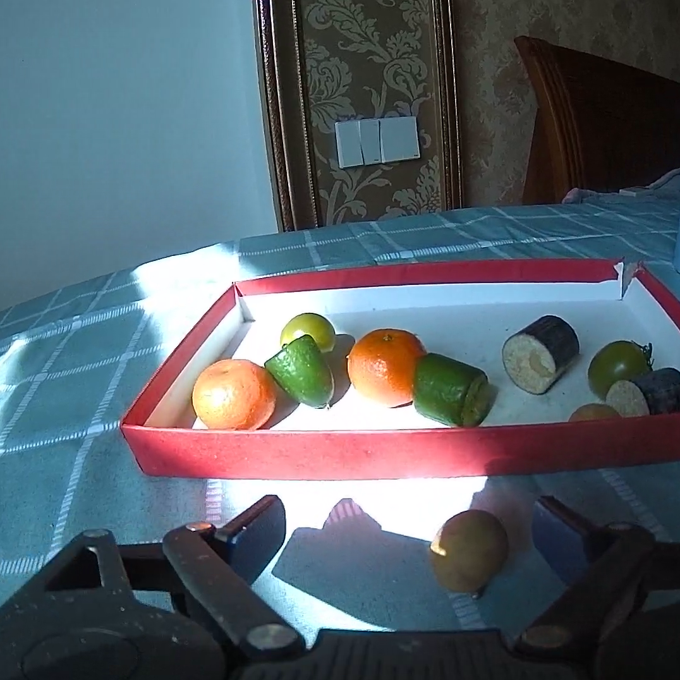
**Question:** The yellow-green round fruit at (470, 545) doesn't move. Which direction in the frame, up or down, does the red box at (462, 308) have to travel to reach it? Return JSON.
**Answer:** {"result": "down"}

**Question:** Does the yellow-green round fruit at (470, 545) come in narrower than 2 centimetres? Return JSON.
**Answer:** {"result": false}

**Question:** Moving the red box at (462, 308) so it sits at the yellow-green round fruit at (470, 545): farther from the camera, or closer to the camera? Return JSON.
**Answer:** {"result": "closer"}

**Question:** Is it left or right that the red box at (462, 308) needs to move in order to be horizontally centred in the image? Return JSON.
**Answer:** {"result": "left"}

